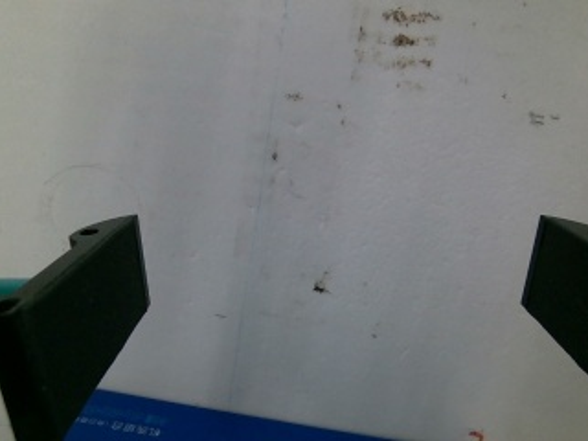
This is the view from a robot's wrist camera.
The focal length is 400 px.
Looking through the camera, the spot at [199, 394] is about 235 mm away.
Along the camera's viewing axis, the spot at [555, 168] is 209 mm out.
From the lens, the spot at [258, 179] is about 211 mm away.
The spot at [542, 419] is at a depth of 236 mm.
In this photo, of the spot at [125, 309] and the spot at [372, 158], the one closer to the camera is the spot at [125, 309].
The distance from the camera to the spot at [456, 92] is 202 mm.
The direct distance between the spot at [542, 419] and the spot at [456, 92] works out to 200 mm.
